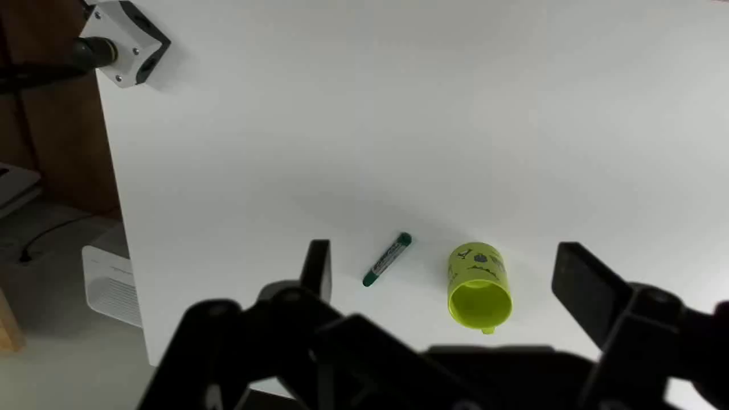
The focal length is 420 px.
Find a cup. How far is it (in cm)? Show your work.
Position in the image: (479, 296)
Opposite edges: (479, 242), (479, 329)
Size in the image = 329 - 242 = 87 px
Real size ≈ 12.3 cm
Distance = focal length · real size / size in the image = 420 · 12.3 / 87 = 59.4 cm
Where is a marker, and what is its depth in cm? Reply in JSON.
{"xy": [403, 241], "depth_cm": 63.0}
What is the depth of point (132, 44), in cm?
52.2
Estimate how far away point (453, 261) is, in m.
0.618
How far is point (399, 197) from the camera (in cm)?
61.4
